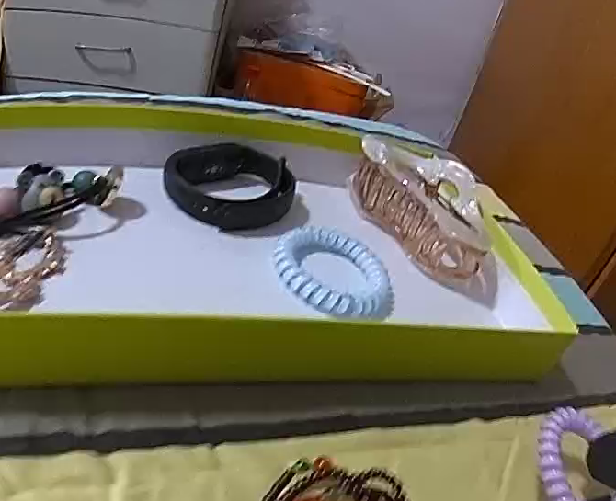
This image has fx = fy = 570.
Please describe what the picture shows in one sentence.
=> A shallow lime-green box with a white interior holds a black wristband, a light blue coiled band, a hair clip and some beaded accessories, with a purple coiled band lying outside it and drawers in the background.
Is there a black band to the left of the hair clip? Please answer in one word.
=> Yes
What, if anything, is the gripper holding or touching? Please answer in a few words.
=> Nothing that can be seen.
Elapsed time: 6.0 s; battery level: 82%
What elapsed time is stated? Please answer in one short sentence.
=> The stated elapsed time is 6.0 s.
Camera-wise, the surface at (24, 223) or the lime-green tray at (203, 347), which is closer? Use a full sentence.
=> Of the surface at (24, 223) and the lime-green tray at (203, 347), the camera is closer to the lime-green tray at (203, 347).
